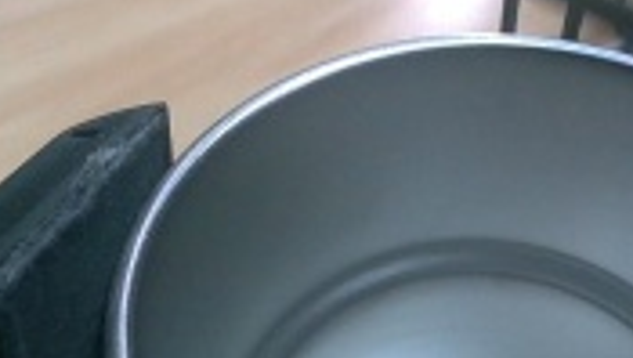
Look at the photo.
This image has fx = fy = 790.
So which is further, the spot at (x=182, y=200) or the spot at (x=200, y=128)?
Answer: the spot at (x=200, y=128)
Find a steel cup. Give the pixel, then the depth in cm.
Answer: (x=519, y=345), 12.1 centimeters
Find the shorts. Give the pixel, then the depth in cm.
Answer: no shorts in view
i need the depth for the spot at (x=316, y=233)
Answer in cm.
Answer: 10.3 centimeters
